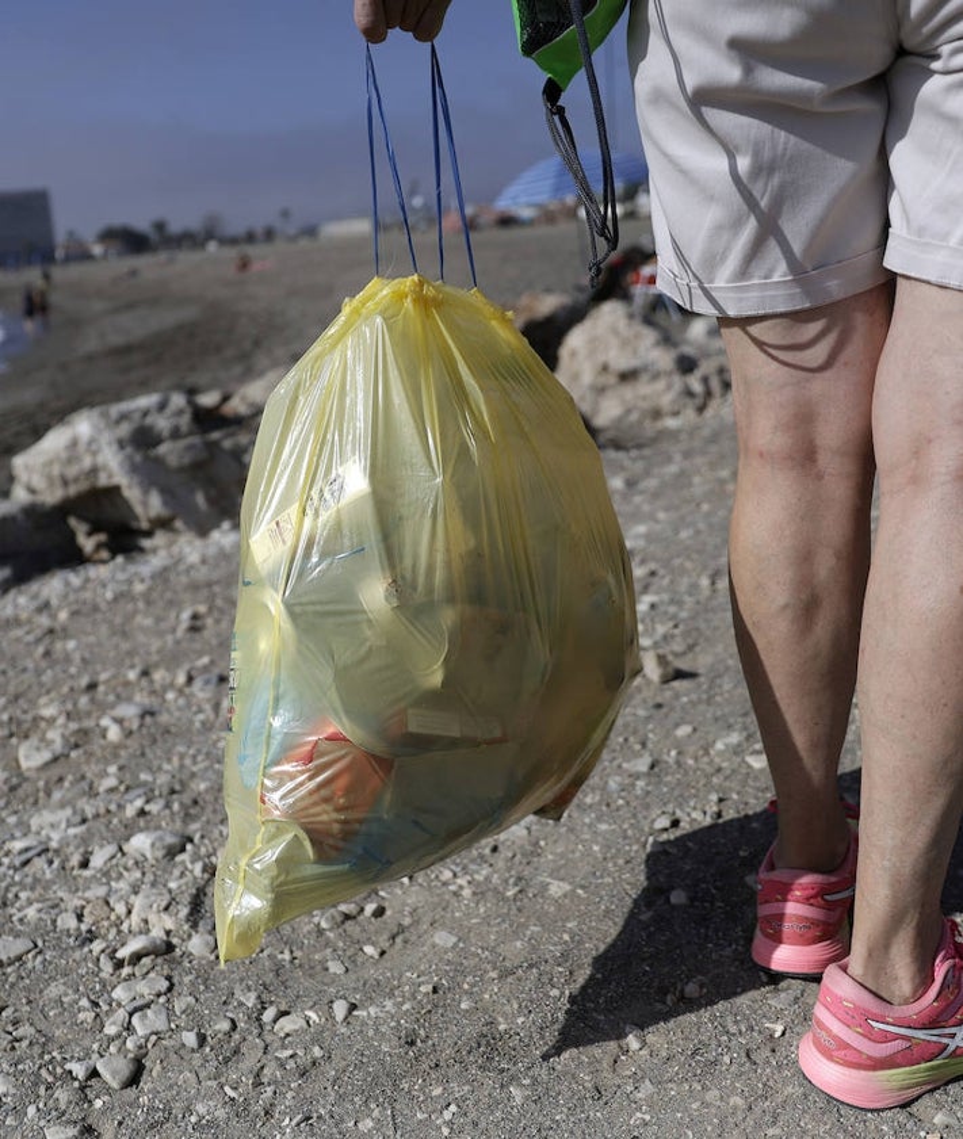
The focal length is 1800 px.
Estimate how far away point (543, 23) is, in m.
1.37
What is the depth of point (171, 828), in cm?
187.4
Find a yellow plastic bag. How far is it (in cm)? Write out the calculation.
Location: (411, 606)
Endpoints: (346, 898), (476, 291)
Span in the image = sqrt((476 - 346)^2 + (898 - 291)^2) = 621 px
Actual span: about 48.8 cm
Depth = focal length * actual span / span in the image = 1800 * 48.8 / 621 = 141.4 cm
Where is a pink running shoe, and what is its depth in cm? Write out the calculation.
Location: (803, 916)
Endpoints: (775, 971), (853, 834)
Span in the image = sqrt((853 - 775)^2 + (971 - 834)^2) = 158 px
Actual span: about 12.9 cm
Depth = focal length * actual span / span in the image = 1800 * 12.9 / 158 = 147.0 cm
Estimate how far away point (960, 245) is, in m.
1.24
